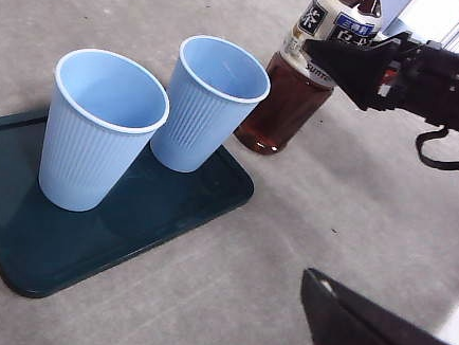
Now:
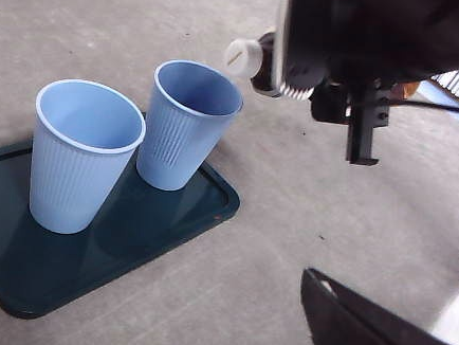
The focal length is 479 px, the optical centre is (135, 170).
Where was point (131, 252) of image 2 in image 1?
[142, 234]
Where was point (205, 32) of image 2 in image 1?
[226, 6]
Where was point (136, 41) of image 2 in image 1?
[155, 11]
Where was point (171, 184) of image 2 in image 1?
[187, 166]
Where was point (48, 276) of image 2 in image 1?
[55, 255]
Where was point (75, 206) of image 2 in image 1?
[88, 184]
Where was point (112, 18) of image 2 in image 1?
out of view
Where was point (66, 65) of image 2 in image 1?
[81, 31]
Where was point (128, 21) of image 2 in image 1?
out of view
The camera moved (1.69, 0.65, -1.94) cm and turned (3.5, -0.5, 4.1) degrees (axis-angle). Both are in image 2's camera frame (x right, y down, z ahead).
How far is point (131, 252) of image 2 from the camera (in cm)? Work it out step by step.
Match in image 1: (142, 234)
Lens distortion: small
With the camera's turn undone = (142, 234) rotated by (-3.5, 0.5, -4.1) degrees = (152, 263)
Parallax in x = 152 - 131 = 21 px
Pixels from centre = 152 - 135 = 17 px
Depth = (focal length * move right - pixels from centre * move ahead) / parallax = (479 * 1.69 - 17 * (-1.94)) / 21 = (809.51 - (-32.98)) / 21 = 842.49 / 21 = 40.1 cm
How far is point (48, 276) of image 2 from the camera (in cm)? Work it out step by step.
Match in image 1: (55, 255)
Lens distortion: small
With the camera's turn undone = (55, 255) rotated by (-3.5, 0.5, -4.1) degrees = (66, 291)
Parallax in x = 66 - 48 = 18 px
Pixels from centre = 66 - 135 = -69 px
Depth = (focal length * move right - pixels from centre * move ahead) / parallax = (479 * 1.69 - (-69) * (-1.94)) / 18 = (809.51 - 133.86) / 18 = 675.65 / 18 = 37.5 cm
